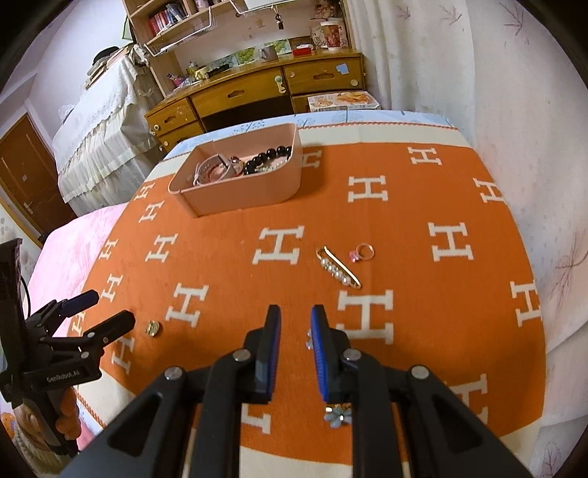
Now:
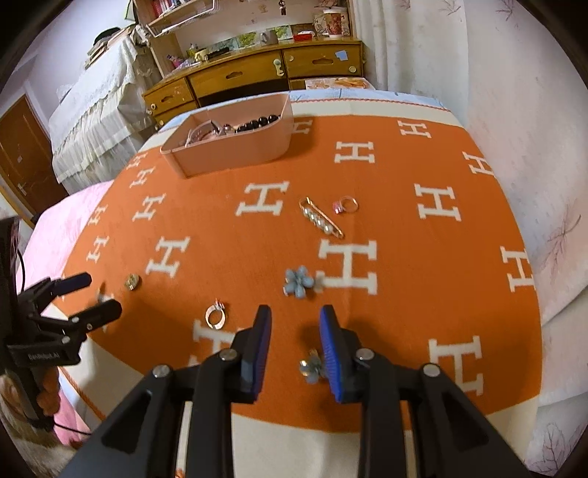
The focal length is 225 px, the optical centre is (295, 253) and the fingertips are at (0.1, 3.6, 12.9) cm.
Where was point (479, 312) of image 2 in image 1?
[487, 351]
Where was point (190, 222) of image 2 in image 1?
[206, 269]
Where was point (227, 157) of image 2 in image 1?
[238, 198]
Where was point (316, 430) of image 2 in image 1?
[339, 464]
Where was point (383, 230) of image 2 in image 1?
[398, 277]
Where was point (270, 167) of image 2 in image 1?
[283, 208]
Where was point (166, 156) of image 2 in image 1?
[175, 196]
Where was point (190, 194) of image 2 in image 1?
[203, 237]
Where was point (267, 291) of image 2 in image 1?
[289, 344]
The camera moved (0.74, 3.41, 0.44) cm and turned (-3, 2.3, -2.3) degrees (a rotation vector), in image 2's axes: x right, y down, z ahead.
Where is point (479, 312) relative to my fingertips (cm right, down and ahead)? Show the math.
Same point in image 1: (487, 351)
Lens distortion: too large to triangulate
Depth by eye ≈ 12.4 cm
Right of the camera ≈ 14.0 cm
Down from the camera ≈ 4.5 cm
Offset = (right, down, depth) - fingertips = (14.0, 4.5, 12.4) - (0.1, 3.6, 12.9) = (13.9, 0.9, -0.5) cm
Between the fingers? no
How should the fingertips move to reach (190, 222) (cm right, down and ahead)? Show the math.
Same point in image 1: (206, 269)
Lens distortion: too large to triangulate
Depth by eye ≈ 22.1 cm
Right of the camera ≈ -11.2 cm
Down from the camera ≈ -3.3 cm
Offset = (right, down, depth) - fingertips = (-11.2, -3.3, 22.1) - (0.1, 3.6, 12.9) = (-11.3, -6.9, 9.2) cm
Between the fingers? no
